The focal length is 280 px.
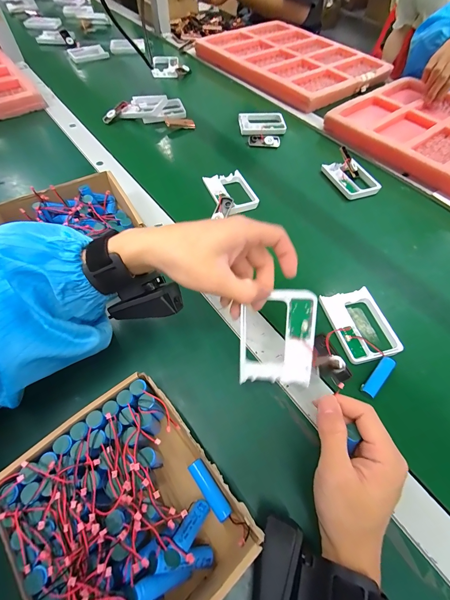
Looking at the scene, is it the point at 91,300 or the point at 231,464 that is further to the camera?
the point at 231,464

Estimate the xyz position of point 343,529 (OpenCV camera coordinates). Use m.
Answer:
(0.084, 0.162, 0.197)

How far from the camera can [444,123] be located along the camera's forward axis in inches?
22.79

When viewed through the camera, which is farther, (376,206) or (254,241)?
(376,206)

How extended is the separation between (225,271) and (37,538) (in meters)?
0.233

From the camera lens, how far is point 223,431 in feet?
0.962

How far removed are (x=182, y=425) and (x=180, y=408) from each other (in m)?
0.055

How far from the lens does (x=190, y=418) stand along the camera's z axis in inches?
11.46

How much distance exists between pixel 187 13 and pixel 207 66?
1.207 ft

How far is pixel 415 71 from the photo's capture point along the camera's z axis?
2.410 ft

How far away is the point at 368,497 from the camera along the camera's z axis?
19.7 centimetres

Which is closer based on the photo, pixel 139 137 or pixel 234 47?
pixel 139 137

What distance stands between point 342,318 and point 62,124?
2.208 feet

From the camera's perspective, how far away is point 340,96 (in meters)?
0.666

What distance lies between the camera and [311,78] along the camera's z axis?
702 mm

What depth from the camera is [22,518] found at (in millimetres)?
200

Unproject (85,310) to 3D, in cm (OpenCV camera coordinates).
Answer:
(-12.4, 0.9, 24.6)

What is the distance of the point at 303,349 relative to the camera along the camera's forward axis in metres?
0.263

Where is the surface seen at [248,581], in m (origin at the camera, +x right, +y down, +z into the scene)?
(0.019, 0.228, 0.225)

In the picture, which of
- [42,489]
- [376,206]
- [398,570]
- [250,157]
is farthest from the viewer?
[250,157]

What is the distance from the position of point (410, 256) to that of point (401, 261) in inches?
0.76

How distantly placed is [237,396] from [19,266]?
231 mm

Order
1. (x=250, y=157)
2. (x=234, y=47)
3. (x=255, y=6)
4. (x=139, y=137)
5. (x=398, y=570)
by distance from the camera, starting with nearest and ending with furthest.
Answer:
(x=398, y=570) < (x=250, y=157) < (x=139, y=137) < (x=234, y=47) < (x=255, y=6)
